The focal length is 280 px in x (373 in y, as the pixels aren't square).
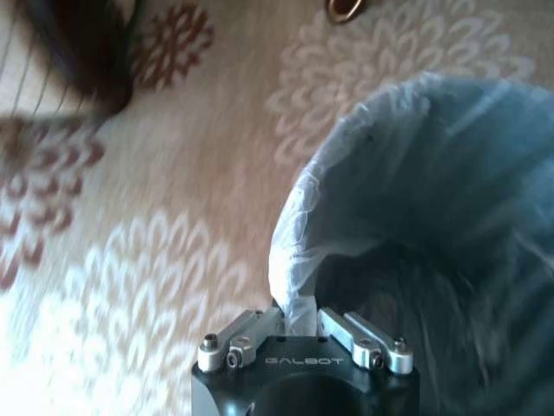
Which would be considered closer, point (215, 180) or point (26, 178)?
point (215, 180)

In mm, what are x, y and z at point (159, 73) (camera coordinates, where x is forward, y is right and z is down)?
(678, -295, -249)

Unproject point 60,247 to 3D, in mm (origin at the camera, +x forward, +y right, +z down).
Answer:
(558, -443, 56)

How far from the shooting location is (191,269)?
19.29 inches

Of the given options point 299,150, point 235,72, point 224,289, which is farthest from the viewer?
point 235,72

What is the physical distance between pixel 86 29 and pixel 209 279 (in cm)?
43.2

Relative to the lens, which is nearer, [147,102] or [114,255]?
[114,255]

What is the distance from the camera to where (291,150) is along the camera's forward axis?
0.530 meters

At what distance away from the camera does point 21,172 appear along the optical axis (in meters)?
0.652

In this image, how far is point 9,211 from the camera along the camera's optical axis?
0.612 m

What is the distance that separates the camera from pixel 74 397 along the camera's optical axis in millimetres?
455

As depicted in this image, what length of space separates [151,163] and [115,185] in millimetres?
84

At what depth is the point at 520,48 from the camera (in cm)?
49.9

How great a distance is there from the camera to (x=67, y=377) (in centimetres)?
46.8

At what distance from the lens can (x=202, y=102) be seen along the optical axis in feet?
2.016

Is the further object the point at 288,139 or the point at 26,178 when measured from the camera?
the point at 26,178

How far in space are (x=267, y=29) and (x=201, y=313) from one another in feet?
1.611

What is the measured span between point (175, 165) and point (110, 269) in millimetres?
190

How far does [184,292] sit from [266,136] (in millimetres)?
263

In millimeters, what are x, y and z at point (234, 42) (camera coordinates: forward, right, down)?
(657, -110, -294)

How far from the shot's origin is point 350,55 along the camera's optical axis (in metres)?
0.575

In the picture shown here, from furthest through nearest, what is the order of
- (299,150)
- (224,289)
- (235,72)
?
1. (235,72)
2. (299,150)
3. (224,289)

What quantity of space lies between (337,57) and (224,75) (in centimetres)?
24.8
